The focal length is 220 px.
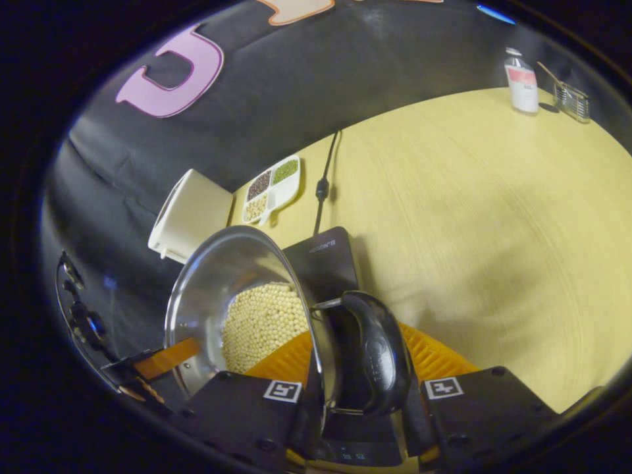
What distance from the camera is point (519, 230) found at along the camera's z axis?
0.150 metres

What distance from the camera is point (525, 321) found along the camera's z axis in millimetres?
109

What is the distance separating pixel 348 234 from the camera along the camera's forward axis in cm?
21.9

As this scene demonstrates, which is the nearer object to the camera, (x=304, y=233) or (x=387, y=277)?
(x=387, y=277)

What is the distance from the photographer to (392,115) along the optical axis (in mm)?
369

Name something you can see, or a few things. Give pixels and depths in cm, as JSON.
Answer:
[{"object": "beans", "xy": [261, 322], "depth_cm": 21.9}]

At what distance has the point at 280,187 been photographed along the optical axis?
40.4 centimetres

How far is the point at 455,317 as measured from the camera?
6.31 inches

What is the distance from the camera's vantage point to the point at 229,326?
25.0 centimetres

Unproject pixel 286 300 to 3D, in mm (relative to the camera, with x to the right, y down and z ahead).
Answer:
(-33, 74, 210)

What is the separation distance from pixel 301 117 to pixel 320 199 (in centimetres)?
25.0

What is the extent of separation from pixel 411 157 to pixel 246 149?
36.5cm

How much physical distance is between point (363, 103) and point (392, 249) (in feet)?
1.202

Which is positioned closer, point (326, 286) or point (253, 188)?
point (326, 286)

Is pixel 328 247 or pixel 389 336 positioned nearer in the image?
pixel 389 336

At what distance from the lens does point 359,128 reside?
1.320ft

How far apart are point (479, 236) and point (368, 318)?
6.91 inches

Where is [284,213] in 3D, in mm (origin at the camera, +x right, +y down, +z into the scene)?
(-58, -48, 381)
